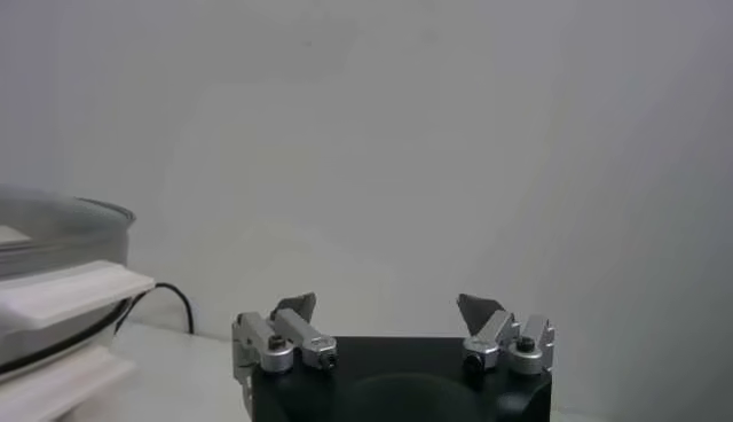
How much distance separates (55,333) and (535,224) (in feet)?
1.60

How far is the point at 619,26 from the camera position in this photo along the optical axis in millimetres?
454

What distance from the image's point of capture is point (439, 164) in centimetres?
50.7

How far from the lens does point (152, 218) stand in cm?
59.8

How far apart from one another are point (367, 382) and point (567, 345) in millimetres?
457

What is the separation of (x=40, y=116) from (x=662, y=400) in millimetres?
1025

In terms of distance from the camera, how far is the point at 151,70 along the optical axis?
1.918 feet

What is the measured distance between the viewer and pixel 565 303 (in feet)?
1.60

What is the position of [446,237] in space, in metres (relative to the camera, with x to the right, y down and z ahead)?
(0.103, 0.034, 0.512)

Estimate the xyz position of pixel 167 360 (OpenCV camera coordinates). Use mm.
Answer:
(-282, 205, 516)

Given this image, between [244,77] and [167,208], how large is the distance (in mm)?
238

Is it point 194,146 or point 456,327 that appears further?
point 194,146

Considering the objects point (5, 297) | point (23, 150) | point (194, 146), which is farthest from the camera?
point (23, 150)

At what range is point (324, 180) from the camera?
0.54 m

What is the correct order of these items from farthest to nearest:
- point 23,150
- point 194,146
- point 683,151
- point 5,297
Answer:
point 23,150 > point 194,146 > point 683,151 > point 5,297

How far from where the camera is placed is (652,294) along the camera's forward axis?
0.47 metres

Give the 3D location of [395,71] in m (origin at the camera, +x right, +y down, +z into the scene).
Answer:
(0.034, -0.192, 0.512)

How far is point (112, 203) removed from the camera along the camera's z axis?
0.61 meters

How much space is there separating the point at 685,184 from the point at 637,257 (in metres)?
0.10

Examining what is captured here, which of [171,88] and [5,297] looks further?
[171,88]

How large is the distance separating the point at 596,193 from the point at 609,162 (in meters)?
0.04

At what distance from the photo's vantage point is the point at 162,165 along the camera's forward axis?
59.0 cm

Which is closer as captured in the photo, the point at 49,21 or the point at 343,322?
the point at 343,322
